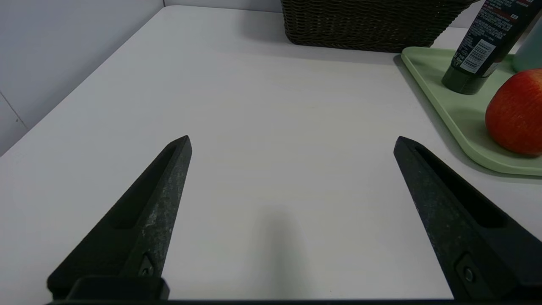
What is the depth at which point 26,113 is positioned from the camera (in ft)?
0.897

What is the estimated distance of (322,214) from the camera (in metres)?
0.215

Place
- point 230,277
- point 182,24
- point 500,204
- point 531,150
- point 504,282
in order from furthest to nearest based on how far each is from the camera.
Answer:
point 182,24 → point 531,150 → point 500,204 → point 230,277 → point 504,282

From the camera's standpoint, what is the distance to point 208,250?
191 millimetres

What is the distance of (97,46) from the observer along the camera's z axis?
372 millimetres

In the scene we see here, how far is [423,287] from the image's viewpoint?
0.586ft

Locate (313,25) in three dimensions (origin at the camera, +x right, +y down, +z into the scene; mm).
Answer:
(69, -191, 416)

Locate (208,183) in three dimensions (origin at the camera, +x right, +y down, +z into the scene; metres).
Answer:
(-0.051, 0.028, 0.233)

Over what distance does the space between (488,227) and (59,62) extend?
0.399 meters

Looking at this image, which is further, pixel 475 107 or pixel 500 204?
pixel 475 107

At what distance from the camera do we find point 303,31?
1.397 feet

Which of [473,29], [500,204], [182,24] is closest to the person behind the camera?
[500,204]

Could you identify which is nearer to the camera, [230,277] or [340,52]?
[230,277]

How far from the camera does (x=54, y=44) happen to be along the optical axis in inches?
11.76

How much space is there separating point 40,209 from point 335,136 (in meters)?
0.262

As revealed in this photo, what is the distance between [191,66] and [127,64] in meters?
0.088

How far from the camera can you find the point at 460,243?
8.0cm

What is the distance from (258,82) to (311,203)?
0.189m

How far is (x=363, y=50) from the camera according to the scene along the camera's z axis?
0.432m

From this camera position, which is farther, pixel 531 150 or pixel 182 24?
pixel 182 24

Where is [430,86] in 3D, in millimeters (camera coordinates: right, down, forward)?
(215, -85, 360)

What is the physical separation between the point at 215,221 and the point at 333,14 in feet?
1.131
